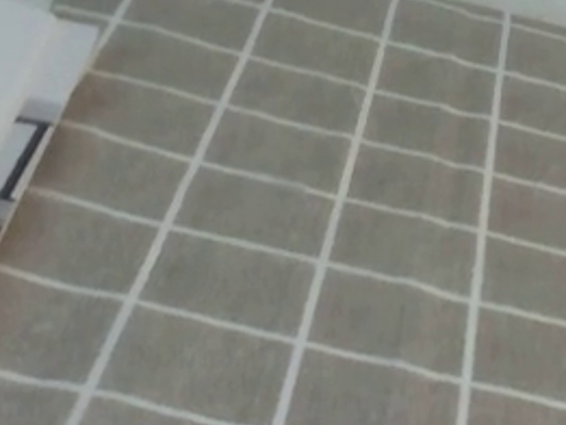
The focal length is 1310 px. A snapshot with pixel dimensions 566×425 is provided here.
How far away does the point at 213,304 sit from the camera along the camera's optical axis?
1.233ft

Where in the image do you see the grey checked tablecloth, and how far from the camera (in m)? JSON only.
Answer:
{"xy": [469, 337], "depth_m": 0.384}

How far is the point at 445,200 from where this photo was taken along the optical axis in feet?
1.449

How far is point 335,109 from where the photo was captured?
477mm

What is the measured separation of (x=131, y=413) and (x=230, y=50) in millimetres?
197

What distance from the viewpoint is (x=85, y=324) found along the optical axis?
36.0 centimetres

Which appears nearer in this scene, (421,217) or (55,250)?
(55,250)

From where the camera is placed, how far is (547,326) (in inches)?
15.55

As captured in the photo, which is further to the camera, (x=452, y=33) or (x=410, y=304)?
(x=452, y=33)

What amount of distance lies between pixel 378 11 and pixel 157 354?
23.6 centimetres

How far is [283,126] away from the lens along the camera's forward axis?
1.514 ft

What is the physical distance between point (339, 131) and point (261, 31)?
0.068 m

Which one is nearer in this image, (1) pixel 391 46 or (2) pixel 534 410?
(2) pixel 534 410

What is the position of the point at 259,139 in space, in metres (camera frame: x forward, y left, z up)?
(0.451, 0.008, 0.024)

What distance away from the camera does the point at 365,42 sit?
0.522m

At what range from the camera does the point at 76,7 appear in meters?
0.503

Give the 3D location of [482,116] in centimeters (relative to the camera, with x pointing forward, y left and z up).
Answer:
(49.2, -7.4, 3.6)

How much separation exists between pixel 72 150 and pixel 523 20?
226 mm
